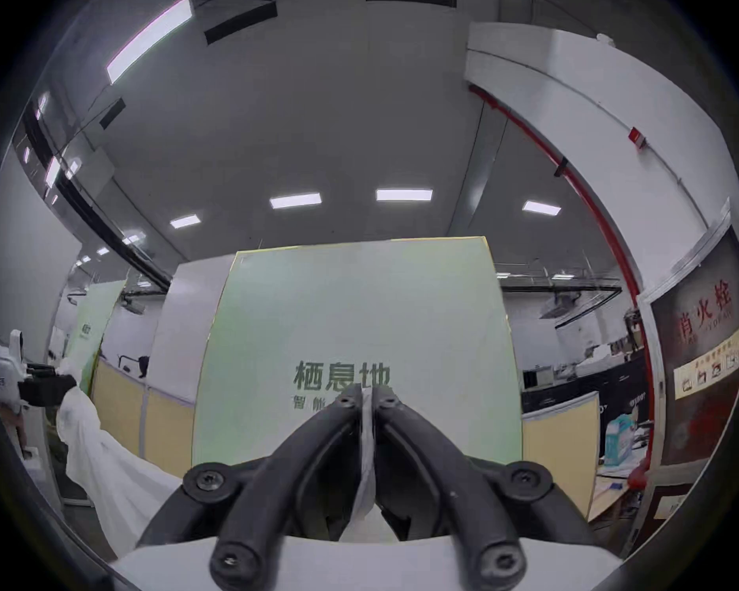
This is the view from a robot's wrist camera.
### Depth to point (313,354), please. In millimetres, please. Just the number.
703

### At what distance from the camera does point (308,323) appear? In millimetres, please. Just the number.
757

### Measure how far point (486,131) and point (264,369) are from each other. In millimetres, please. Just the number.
4149

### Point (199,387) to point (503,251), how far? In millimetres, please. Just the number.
5931

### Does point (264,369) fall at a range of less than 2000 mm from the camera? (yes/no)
yes

